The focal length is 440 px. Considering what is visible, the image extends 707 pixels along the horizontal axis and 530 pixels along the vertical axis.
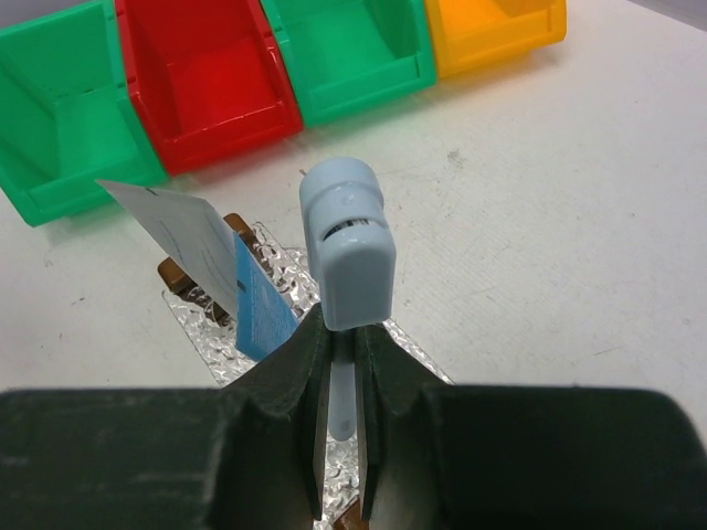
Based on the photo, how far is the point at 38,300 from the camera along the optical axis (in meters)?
0.353

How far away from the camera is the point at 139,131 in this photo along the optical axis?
1.117 feet

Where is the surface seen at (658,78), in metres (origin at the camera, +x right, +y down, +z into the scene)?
(0.271, -0.163, 0.379)

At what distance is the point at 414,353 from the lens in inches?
11.81

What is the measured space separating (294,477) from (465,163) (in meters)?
0.342

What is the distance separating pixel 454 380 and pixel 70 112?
452 mm

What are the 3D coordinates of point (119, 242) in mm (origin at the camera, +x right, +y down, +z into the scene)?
(-198, -18, 369)

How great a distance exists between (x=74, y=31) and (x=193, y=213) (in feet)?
1.173

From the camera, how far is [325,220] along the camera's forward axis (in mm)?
73

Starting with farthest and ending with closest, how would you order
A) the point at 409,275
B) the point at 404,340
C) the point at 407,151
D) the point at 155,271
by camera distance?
the point at 407,151, the point at 155,271, the point at 409,275, the point at 404,340

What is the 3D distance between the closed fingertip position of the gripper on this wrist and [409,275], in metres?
0.184

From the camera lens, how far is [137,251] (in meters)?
0.363

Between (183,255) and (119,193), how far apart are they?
1.62 inches

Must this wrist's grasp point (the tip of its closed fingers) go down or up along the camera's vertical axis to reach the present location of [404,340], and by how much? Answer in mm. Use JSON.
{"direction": "down", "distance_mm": 35}

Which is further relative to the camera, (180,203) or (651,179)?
(651,179)

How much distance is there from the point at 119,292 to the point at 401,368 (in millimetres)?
324

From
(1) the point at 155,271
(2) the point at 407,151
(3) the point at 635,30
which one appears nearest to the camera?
(1) the point at 155,271

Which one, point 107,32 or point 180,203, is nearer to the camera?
point 180,203

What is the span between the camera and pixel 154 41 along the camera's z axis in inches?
16.60

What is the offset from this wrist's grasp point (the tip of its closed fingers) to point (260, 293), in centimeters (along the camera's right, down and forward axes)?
(-3.2, -0.7, 1.7)

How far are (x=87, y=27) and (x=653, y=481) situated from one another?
1.670 feet

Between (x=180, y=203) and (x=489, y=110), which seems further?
(x=489, y=110)

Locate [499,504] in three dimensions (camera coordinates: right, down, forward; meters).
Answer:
(0.010, 0.016, 0.028)

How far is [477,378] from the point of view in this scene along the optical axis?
289 mm

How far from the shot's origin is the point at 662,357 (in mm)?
282

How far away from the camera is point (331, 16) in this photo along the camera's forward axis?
0.458 meters

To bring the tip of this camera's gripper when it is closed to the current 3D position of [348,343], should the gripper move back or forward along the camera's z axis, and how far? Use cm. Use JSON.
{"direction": "back", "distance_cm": 3.1}
